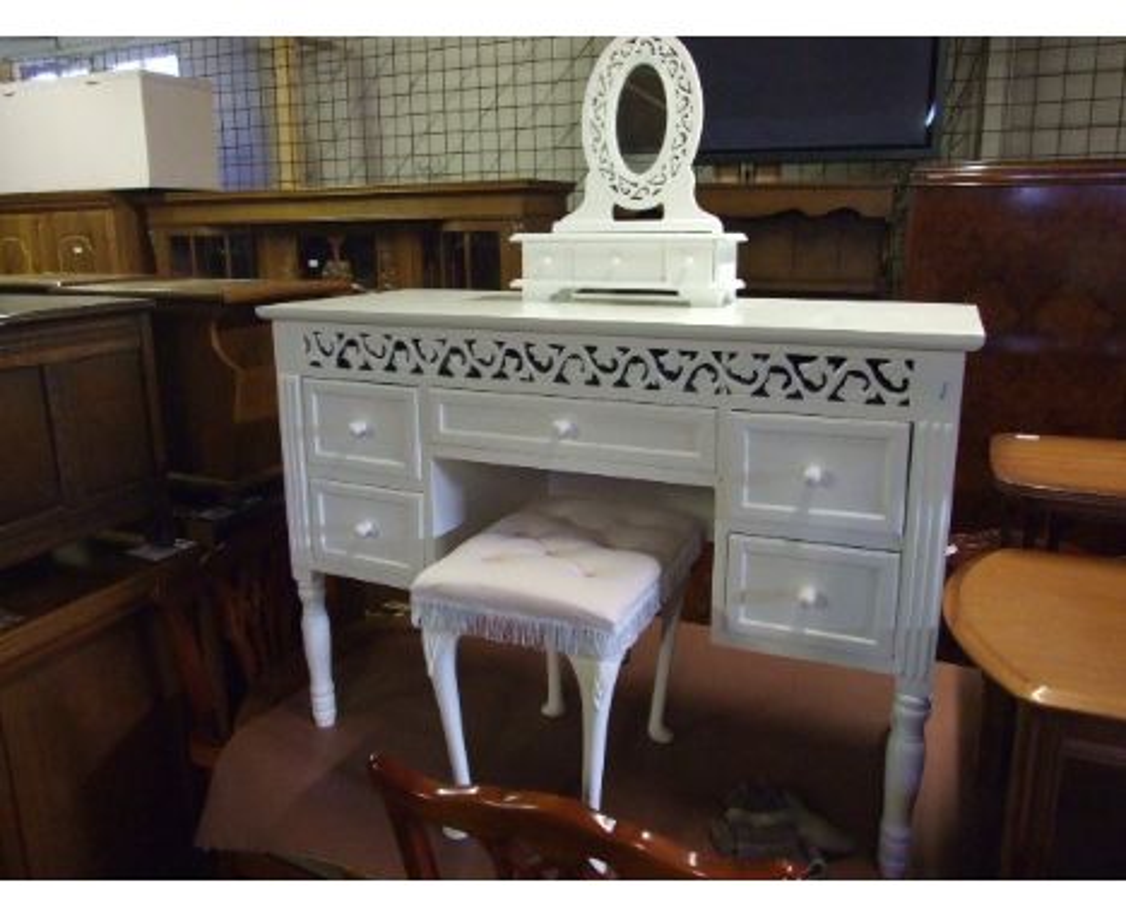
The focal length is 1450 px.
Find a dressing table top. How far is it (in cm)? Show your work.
Pixel: (662, 321)
Edge pixels: (265, 306), (980, 328)
Size in pixels = sqrt((980 - 265)**2 + (328 - 306)**2) = 715 px
Physical size ~ 121.6 cm
Distance = focal length * physical size / size in pixels = 1450 * 121.6 / 715 = 246.6 cm
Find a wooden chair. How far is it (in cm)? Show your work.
Pixel: (542, 836)
Edge pixels: (383, 802), (797, 879)
Size in pixels = sqrt((797 - 383)**2 + (879 - 802)**2) = 421 px
Physical size ~ 51.3 cm
Distance = focal length * physical size / size in pixels = 1450 * 51.3 / 421 = 176.7 cm
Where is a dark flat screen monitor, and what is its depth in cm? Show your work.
Pixel: (816, 97)
Edge pixels: (706, 99), (937, 97)
Size in pixels = sqrt((937 - 706)**2 + (99 - 97)**2) = 231 px
Physical size ~ 65.3 cm
Distance = focal length * physical size / size in pixels = 1450 * 65.3 / 231 = 409.9 cm
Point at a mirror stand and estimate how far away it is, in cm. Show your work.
Pixel: (662, 186)
Edge pixels: (626, 292), (653, 39)
Size in pixels = sqrt((653 - 626)**2 + (292 - 39)**2) = 254 px
Physical size ~ 47.9 cm
Distance = focal length * physical size / size in pixels = 1450 * 47.9 / 254 = 273.4 cm
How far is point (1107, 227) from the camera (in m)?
3.38
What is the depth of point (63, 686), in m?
2.84
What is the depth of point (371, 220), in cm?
474.5
